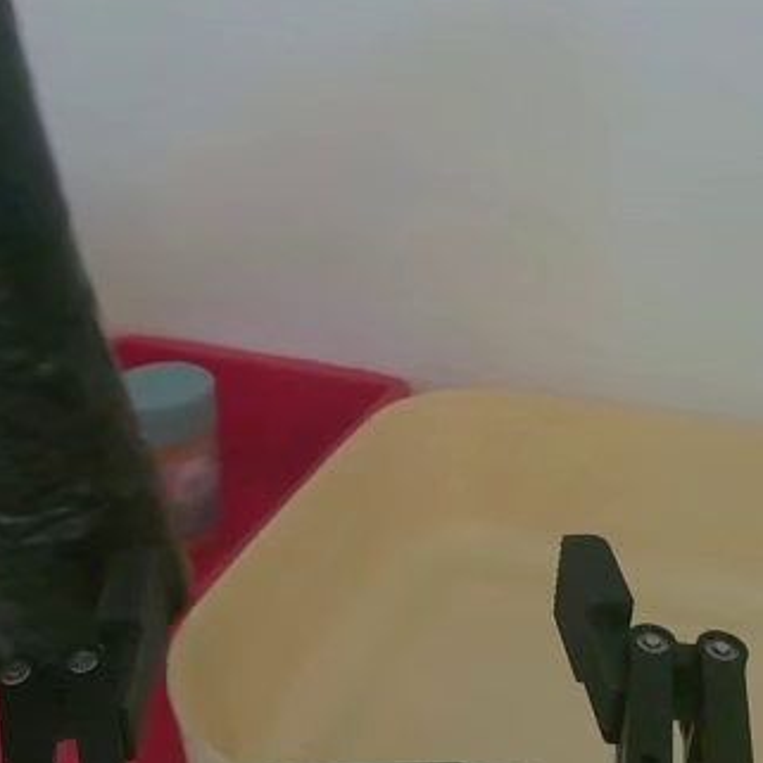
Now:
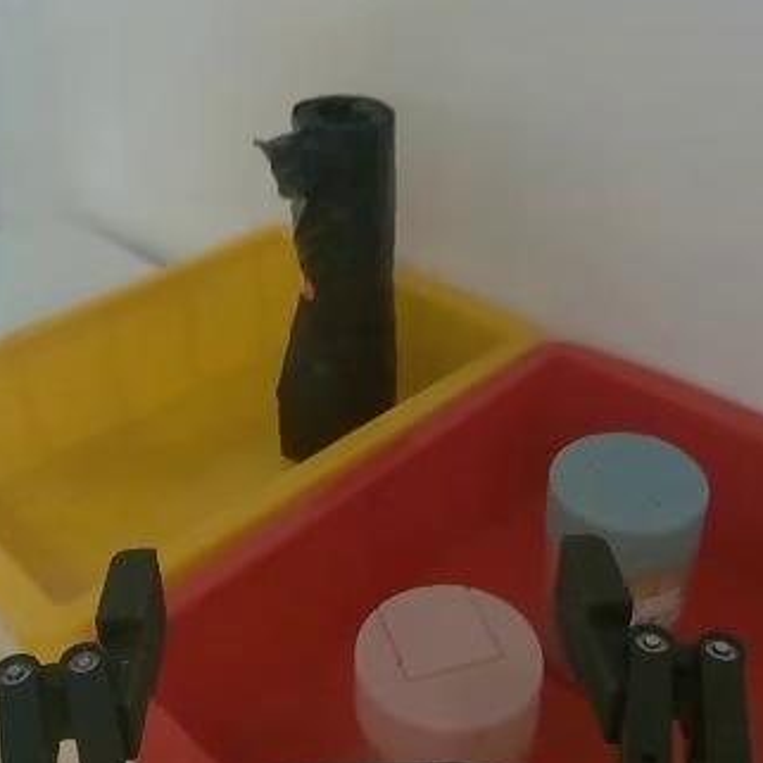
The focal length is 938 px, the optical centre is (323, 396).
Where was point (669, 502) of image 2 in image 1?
[186, 390]
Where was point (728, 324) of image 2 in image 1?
[229, 295]
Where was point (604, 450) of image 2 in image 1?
[144, 371]
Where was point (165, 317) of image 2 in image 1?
out of view
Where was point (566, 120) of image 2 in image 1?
[98, 170]
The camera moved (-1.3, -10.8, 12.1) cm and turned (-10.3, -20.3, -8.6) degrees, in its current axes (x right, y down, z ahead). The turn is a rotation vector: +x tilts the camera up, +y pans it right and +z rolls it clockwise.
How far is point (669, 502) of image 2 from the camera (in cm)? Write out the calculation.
Same point in image 1: (186, 390)
Lens distortion: small
With the camera's turn undone = (186, 390) rotated by (10.3, 20.3, 8.6) degrees = (538, 222)
Shift in y = 222 − 502 = -280 px
Pixels from centre = 222 − 396 = -174 px
Depth = (focal length × move down − pixels from centre × move ahead) ÷ shift = (938 × (-10.8) − (-174) × 12.1) ÷ (-280) = (-10130.4 − (-2105.4)) ÷ (-280) = -8025 ÷ (-280) = 28.7 cm
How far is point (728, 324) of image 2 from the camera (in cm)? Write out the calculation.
Same point in image 1: (229, 295)
Lens distortion: small
With the camera's turn undone = (229, 295) rotated by (10.3, 20.3, 8.6) degrees = (601, 124)
Shift in y = 124 − 324 = -200 px
Pixels from centre = 124 − 396 = -272 px
Depth = (focal length × move down − pixels from centre × move ahead) ÷ shift = (938 × (-10.8) − (-272) × 12.1) ÷ (-200) = (-10130.4 − (-3291.2)) ÷ (-200) = -6839.2 ÷ (-200) = 34.2 cm
